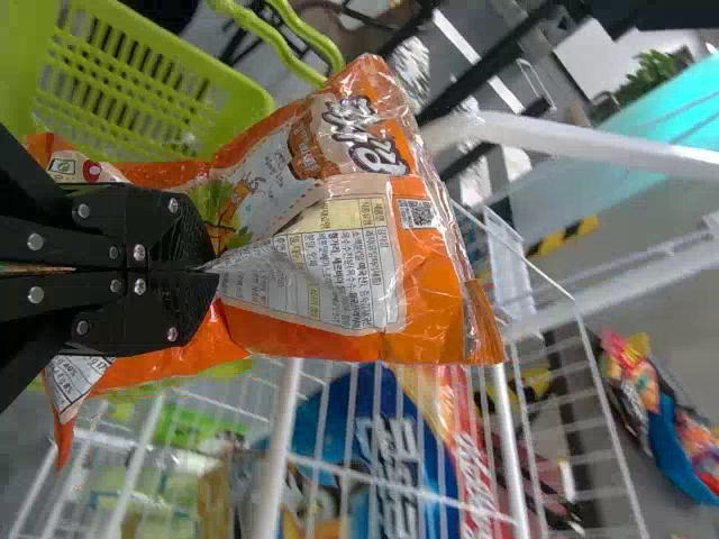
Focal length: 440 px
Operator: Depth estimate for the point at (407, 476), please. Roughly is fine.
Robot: around 37 cm
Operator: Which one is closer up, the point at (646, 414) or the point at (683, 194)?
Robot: the point at (646, 414)
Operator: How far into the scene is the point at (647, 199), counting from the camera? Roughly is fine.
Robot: around 171 cm
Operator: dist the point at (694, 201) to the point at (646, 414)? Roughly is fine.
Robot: around 84 cm
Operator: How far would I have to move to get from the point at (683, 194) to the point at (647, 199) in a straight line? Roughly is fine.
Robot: around 12 cm
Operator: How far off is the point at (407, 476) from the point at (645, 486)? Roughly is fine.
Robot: around 99 cm
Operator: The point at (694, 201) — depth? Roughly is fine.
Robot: around 156 cm
